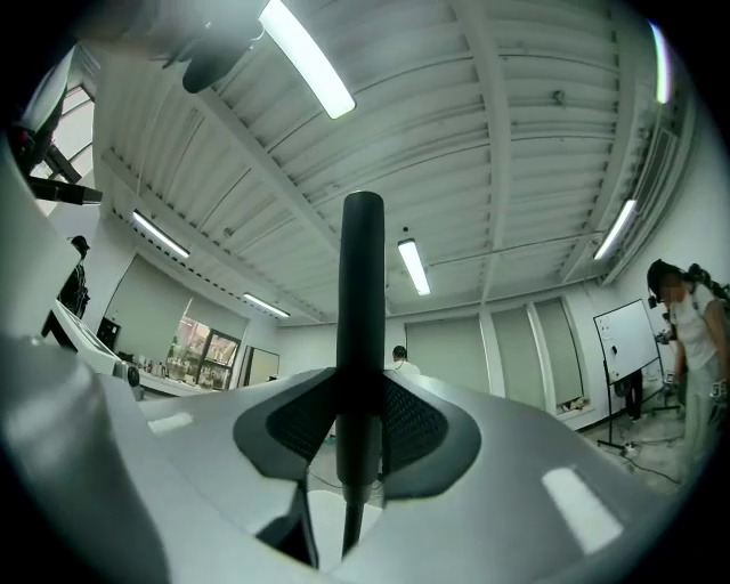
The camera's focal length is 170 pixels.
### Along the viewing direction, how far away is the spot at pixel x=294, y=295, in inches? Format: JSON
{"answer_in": 152.5}

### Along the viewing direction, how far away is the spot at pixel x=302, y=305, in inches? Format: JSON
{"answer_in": 163.6}

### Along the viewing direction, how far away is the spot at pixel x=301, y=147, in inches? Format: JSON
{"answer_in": 50.2}

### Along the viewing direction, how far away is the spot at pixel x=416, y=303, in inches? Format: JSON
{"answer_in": 146.5}

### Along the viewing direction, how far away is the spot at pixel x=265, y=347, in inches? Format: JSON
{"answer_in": 193.2}

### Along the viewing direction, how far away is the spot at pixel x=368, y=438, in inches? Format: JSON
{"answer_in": 3.7}

